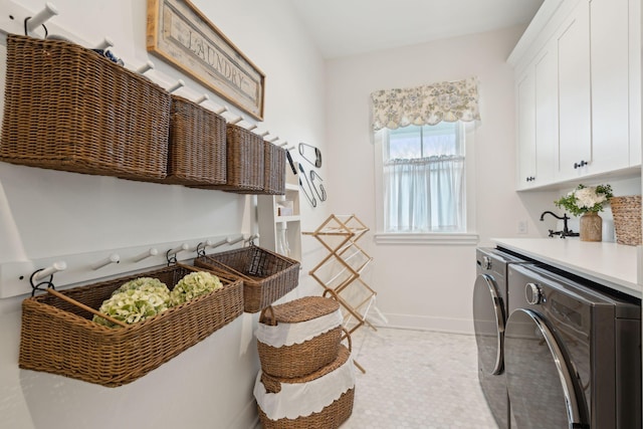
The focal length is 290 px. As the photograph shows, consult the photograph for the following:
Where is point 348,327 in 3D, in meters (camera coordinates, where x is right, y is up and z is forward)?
(0.26, -1.08, 2.81)

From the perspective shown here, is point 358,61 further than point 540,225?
Yes

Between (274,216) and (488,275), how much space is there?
1177 millimetres

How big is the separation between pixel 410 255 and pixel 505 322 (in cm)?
160

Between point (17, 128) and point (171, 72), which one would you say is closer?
point (17, 128)

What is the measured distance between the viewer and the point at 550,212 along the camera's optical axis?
7.89 feet

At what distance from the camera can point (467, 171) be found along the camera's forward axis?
2.74m

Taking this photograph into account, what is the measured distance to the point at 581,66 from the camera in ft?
5.19

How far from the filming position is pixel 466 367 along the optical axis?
2.16 metres

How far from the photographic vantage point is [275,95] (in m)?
2.02

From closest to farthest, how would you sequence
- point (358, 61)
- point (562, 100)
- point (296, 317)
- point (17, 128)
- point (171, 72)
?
point (17, 128) < point (171, 72) < point (296, 317) < point (562, 100) < point (358, 61)

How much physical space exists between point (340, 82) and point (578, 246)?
8.23ft

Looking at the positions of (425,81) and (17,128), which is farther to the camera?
(425,81)

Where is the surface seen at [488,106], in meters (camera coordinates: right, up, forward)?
(1.53, 0.98, 2.68)

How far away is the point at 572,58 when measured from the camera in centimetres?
167

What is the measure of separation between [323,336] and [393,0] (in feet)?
8.19

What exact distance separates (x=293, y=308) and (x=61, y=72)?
1384 millimetres

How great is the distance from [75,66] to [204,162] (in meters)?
0.40

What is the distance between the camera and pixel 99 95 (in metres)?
0.59

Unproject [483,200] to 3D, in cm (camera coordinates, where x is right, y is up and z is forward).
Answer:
(150, 13, 271)

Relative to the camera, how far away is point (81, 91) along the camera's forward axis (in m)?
0.56

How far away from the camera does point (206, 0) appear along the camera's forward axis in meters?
1.30

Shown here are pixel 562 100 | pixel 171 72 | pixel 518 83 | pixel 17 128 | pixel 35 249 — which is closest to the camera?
pixel 17 128
